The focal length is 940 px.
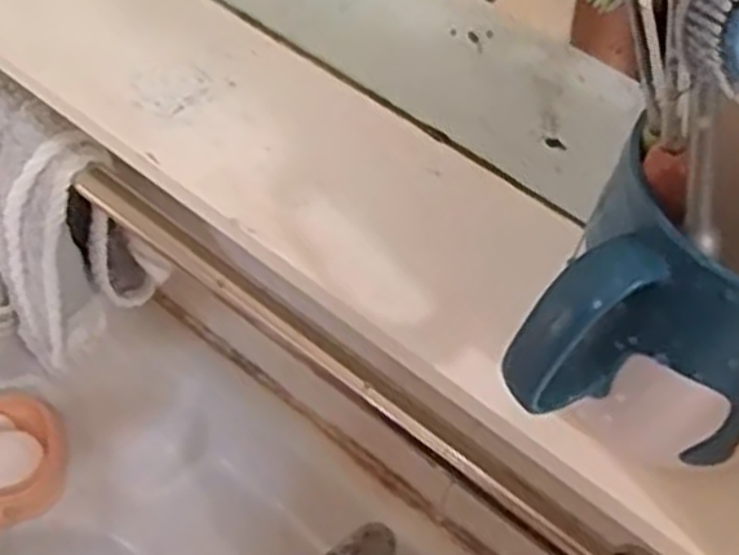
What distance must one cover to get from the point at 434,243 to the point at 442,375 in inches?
2.20

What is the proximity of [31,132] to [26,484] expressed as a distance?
11.84 inches

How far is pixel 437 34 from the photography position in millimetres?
403

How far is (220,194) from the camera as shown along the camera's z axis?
368 mm

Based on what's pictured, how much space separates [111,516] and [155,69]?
15.81 inches

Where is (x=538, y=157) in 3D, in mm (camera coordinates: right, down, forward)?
(67, -48, 375)

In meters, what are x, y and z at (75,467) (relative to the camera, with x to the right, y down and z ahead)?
(-0.221, 0.142, 0.701)

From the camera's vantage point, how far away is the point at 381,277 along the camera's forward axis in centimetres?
35.3

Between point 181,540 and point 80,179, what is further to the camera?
point 181,540

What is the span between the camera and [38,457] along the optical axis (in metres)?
0.668

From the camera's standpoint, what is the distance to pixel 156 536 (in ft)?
2.269

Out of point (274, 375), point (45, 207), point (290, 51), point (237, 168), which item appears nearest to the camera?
point (237, 168)

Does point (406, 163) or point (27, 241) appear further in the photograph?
point (27, 241)

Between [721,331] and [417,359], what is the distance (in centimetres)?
11.8

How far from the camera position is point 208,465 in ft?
2.286

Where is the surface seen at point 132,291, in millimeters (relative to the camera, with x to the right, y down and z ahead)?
(-150, 9, 585)

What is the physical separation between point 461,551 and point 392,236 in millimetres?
323

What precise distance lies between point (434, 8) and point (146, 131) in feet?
0.445

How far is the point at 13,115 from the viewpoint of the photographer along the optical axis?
0.462m

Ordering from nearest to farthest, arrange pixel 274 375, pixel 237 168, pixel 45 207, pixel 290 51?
pixel 237 168, pixel 290 51, pixel 45 207, pixel 274 375

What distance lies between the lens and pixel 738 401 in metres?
0.268

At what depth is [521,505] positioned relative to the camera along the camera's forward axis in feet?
1.275
